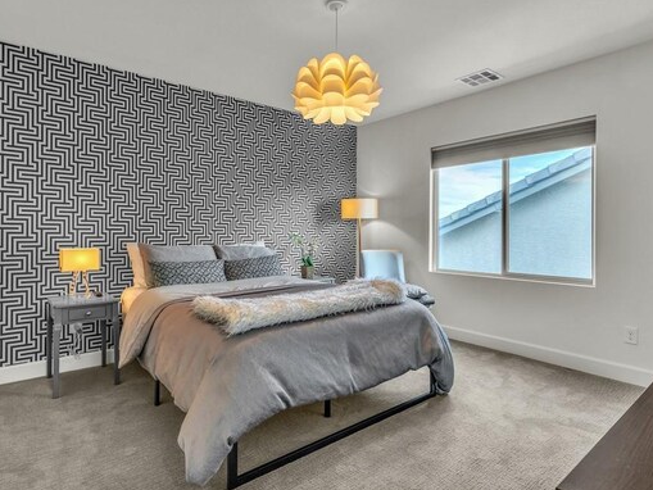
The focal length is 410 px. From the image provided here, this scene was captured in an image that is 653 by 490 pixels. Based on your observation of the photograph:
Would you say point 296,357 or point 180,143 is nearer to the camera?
point 296,357

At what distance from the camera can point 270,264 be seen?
3776mm

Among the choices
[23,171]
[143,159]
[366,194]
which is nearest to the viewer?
[23,171]

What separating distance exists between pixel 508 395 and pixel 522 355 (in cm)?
103

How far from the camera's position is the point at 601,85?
3.35 metres

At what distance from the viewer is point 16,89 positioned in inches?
117

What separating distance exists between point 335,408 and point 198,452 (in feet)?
3.64

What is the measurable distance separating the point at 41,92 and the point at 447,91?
360 centimetres

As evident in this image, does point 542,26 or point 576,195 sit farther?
point 576,195

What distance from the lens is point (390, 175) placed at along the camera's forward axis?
504 cm

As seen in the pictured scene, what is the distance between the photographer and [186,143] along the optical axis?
3.89m

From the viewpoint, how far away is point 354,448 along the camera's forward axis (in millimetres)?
2181

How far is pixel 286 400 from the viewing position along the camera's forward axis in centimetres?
196

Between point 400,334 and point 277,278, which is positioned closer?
point 400,334

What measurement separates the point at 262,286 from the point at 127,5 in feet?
6.78

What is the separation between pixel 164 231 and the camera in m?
3.78

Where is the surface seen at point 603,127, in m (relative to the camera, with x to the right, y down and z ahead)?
(2.20, -0.94, 3.35)

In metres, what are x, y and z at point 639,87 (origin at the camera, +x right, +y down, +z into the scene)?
(2.34, -1.18, 3.16)

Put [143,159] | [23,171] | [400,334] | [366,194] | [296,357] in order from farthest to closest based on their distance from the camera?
[366,194] → [143,159] → [23,171] → [400,334] → [296,357]

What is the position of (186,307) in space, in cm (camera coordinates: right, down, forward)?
(-85, 38, 245)

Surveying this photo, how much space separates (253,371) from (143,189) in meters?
2.47

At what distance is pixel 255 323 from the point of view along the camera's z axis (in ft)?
6.65

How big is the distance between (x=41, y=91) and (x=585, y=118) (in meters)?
4.39
